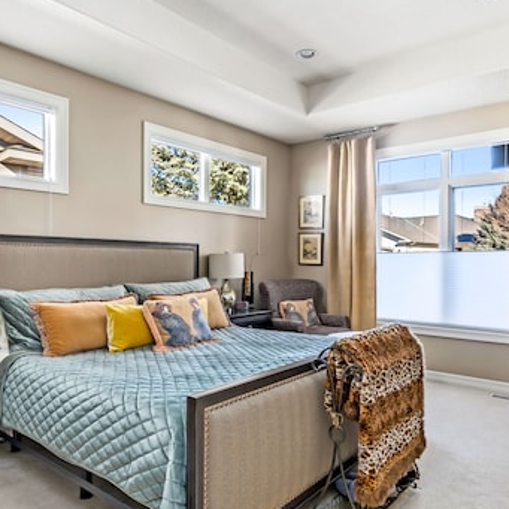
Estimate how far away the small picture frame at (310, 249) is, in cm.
560.2
